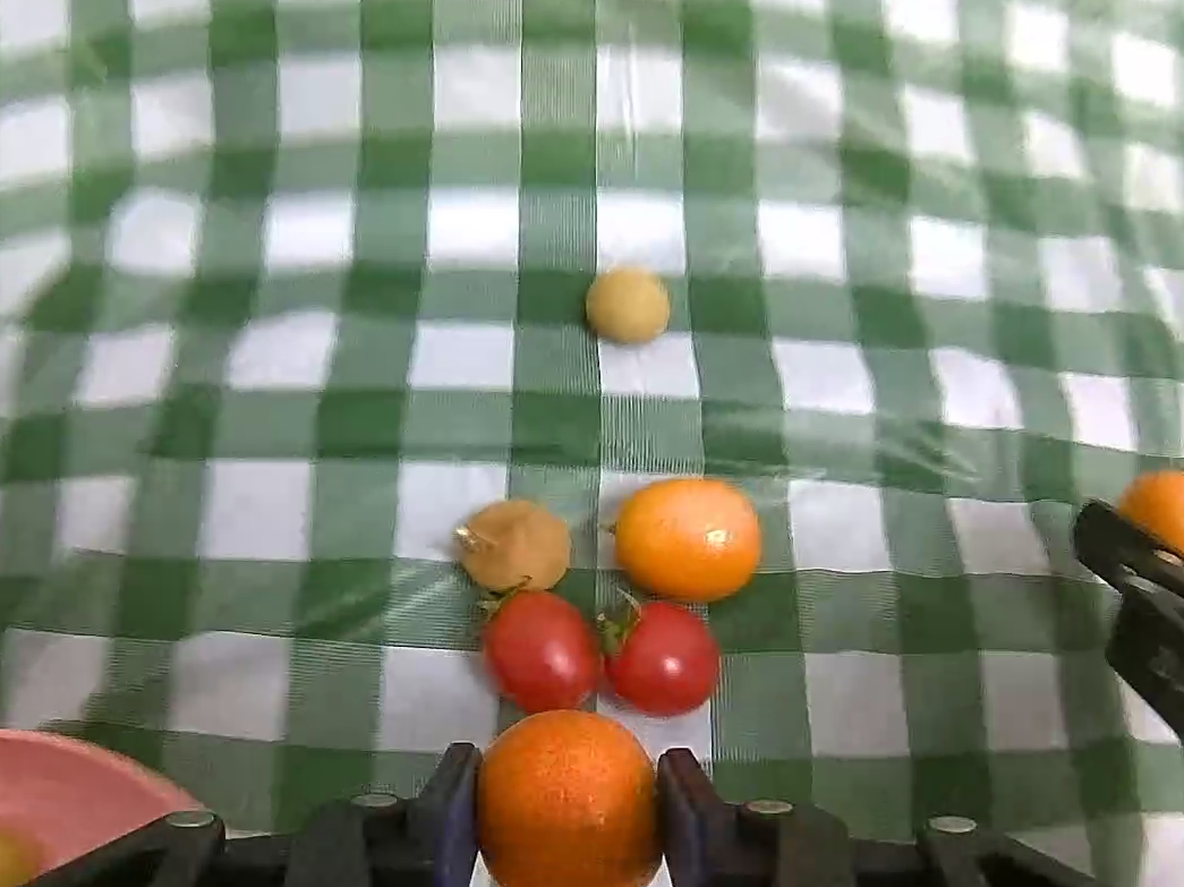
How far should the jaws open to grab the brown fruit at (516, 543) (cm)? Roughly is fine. 3 cm
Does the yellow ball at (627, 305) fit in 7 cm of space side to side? yes
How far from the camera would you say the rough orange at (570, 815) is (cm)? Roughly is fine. 12 cm
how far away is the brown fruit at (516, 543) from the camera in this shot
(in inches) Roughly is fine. 9 in
